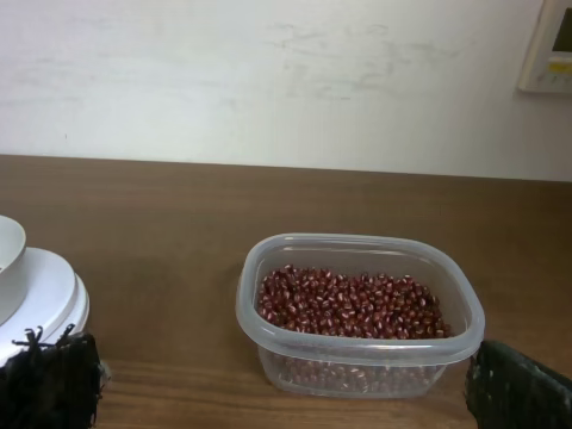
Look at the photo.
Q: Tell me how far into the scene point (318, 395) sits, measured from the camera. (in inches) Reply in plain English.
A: About 10.6in from the camera.
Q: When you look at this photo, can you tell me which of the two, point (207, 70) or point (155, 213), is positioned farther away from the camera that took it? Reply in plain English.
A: I think point (207, 70).
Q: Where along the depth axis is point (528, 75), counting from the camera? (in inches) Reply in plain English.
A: Around 21.1in.
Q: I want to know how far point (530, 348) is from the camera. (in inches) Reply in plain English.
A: 12.5in, roughly.
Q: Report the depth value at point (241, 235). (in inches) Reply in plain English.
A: I'd estimate 17.6in.
